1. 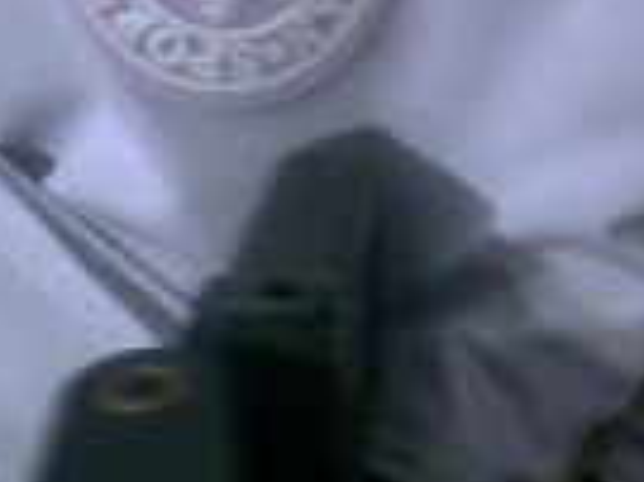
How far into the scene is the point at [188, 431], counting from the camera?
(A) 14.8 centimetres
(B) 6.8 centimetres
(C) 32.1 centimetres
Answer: B
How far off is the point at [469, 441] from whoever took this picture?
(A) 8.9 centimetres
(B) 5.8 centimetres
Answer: A
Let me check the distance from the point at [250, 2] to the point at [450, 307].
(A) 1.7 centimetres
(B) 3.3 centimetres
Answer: B
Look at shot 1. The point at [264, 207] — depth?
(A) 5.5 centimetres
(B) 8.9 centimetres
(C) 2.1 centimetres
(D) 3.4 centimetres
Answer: B
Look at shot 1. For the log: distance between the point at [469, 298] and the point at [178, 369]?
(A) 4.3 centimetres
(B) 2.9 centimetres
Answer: B
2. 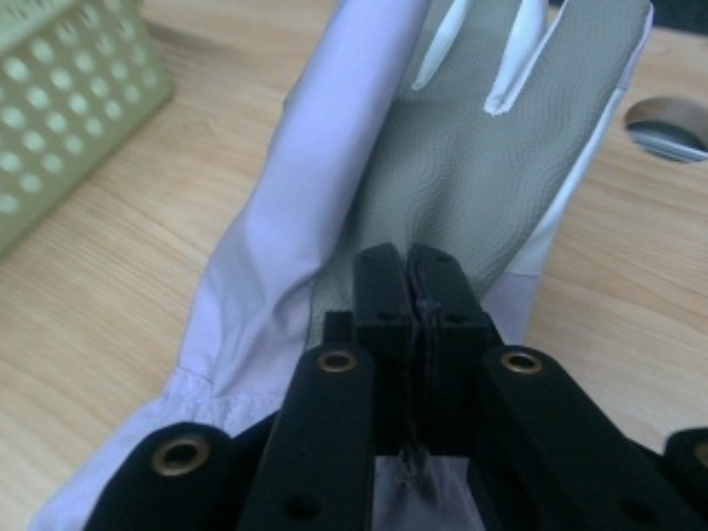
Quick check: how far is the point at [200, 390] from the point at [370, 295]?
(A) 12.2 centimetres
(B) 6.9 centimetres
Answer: A
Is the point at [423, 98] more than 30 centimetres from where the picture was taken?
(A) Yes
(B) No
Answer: B
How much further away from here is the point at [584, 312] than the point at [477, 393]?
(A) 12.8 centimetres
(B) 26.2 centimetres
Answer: A
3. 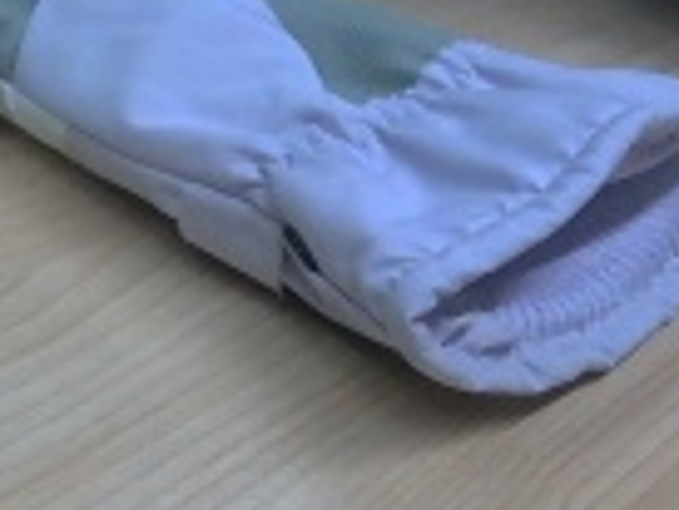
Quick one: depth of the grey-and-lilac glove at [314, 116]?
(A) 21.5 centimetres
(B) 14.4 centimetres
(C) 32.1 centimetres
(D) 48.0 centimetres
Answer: A
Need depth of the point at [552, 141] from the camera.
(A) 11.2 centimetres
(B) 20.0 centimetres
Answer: B
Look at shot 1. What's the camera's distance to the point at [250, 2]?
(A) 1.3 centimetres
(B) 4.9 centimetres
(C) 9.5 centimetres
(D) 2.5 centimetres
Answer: C
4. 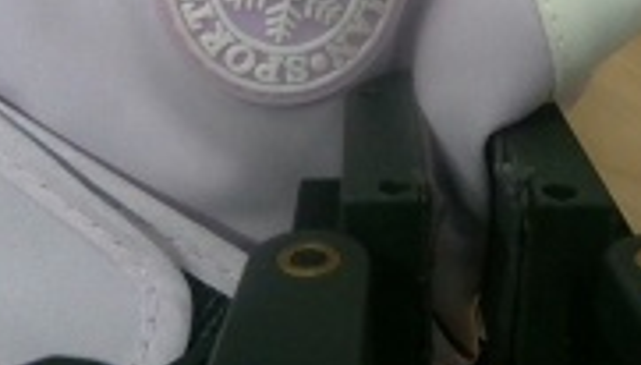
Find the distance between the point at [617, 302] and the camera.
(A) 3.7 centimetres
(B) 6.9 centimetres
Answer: B
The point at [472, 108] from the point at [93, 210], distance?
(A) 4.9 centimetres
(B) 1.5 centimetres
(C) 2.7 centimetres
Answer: A
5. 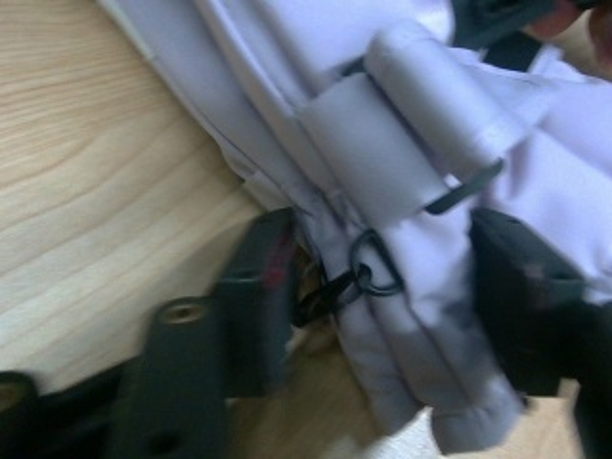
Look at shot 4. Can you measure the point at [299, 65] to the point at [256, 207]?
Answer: 2.3 centimetres
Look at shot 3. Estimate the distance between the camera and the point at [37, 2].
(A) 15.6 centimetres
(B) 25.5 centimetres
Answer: B
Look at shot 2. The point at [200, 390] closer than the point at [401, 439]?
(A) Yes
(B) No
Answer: B
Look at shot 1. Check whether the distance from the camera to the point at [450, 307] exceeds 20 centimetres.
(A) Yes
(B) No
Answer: B
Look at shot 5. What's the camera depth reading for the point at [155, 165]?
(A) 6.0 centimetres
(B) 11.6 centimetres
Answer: B
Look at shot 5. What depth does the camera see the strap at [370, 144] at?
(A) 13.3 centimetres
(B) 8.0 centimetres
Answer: B
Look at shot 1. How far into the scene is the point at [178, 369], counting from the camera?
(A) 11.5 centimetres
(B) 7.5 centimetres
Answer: B
